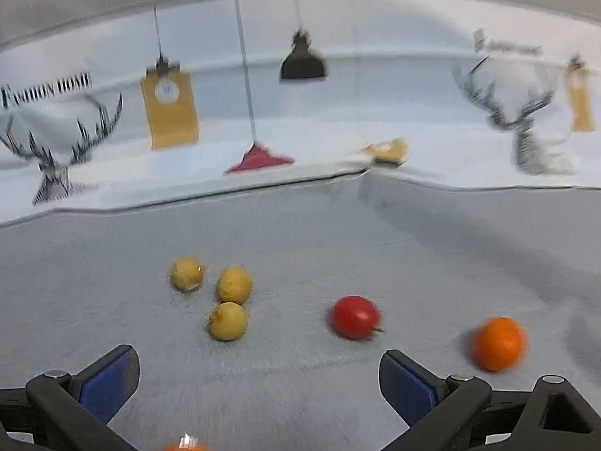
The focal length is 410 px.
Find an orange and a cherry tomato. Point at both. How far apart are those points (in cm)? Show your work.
Orange: at (496, 343), depth ~ 23.7 cm
Cherry tomato: at (353, 318), depth ~ 27.1 cm
Gap in the image plane ~ 9.5 cm
Depth gap = 27.1 - 23.7 = 3.4 cm
Straight-line distance = sqrt(gap in the image plane**2 + depth gap**2) = sqrt(9.5**2 + 3.4**2) = 10.1 cm
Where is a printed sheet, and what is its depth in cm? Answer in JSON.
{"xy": [319, 117], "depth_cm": 48.5}
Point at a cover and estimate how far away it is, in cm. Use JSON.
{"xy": [319, 244], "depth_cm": 34.8}
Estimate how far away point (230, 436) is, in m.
0.223
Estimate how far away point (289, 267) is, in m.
0.330
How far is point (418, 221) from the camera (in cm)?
36.1
